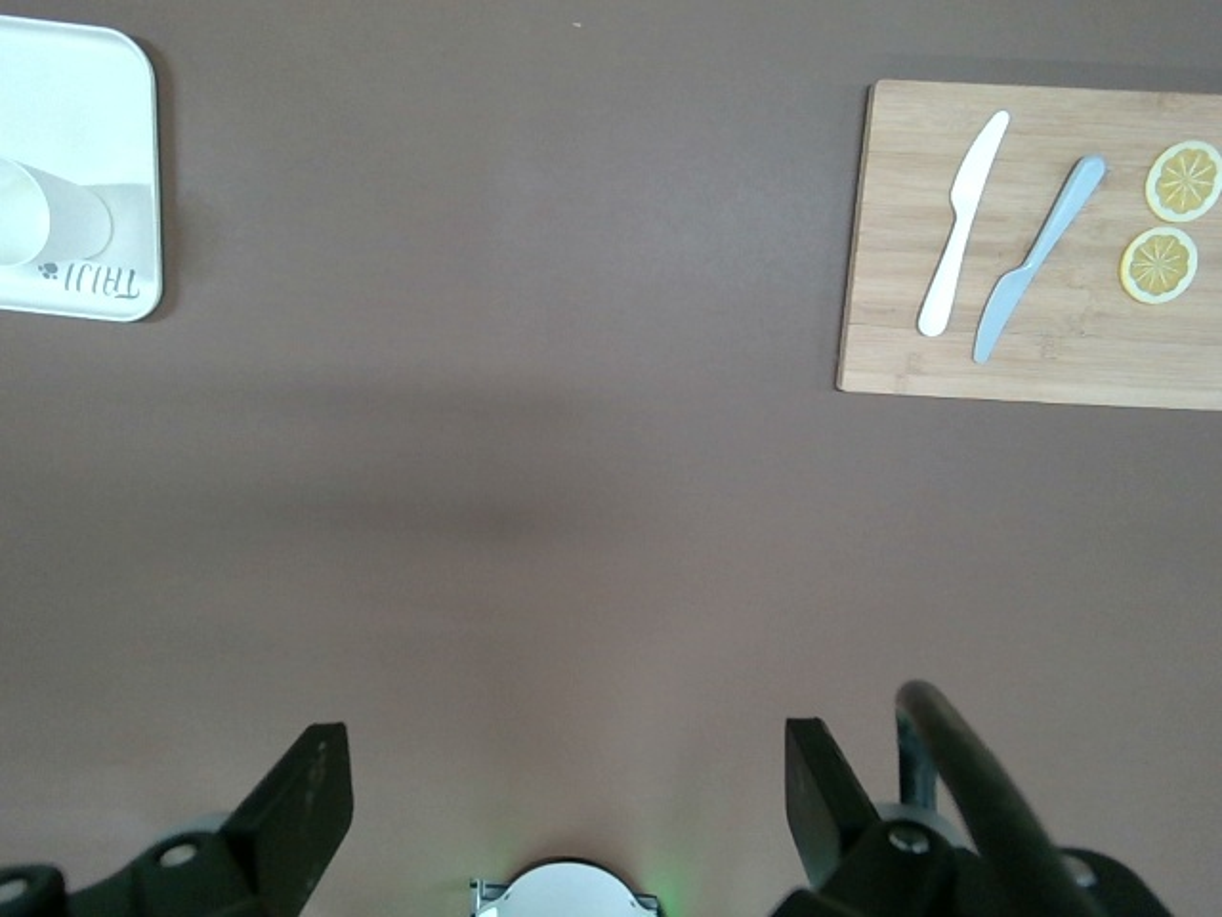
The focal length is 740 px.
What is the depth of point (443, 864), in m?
0.728
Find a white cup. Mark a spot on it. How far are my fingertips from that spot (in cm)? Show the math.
Where the fingertips would meet: pixel (566, 730), depth: about 16.4 cm
White cup: pixel (52, 220), depth: about 52.0 cm
Forward = object depth - fingertip depth = 52.0 - 16.4 = 35.6 cm
Right of the fingertips: about -38.9 cm
Down from the fingertips: about -23.1 cm
Total distance = sqrt(forward^2 + right^2 + down^2) = sqrt(35.6^2 + (-38.9)^2 + (-23.1)^2) = 57.6 cm
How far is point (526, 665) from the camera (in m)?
0.679
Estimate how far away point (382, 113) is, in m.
0.576
